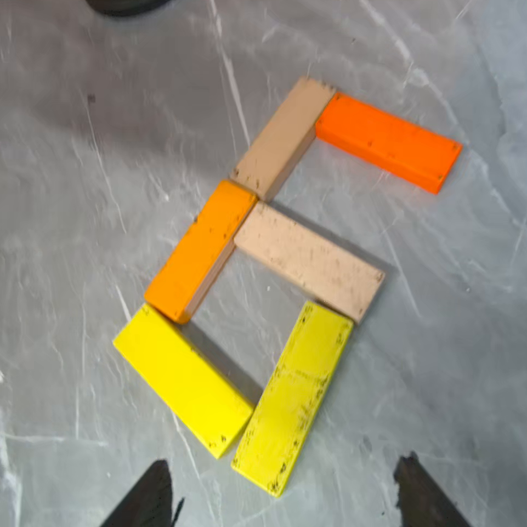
Do you know how wide the orange block located at 372,134 is?
[A] 3.2 centimeters
[B] 4.9 centimeters
Answer: [A] 3.2 centimeters
Let's figure out how wide the side yellow block located at 193,388 is.
[A] 4.9 centimeters
[B] 3.0 centimeters
Answer: [B] 3.0 centimeters
What is the maximum extent of the orange block located at 372,134?
[A] 8.9 centimeters
[B] 5.8 centimeters
Answer: [A] 8.9 centimeters
Need the closer of the side yellow block located at 193,388 and the orange block located at 372,134 to the camera.
[A] the orange block
[B] the side yellow block
Answer: [B] the side yellow block
Report the longest visible dimension of the side yellow block located at 193,388.
[A] 8.8 centimeters
[B] 4.6 centimeters
Answer: [A] 8.8 centimeters
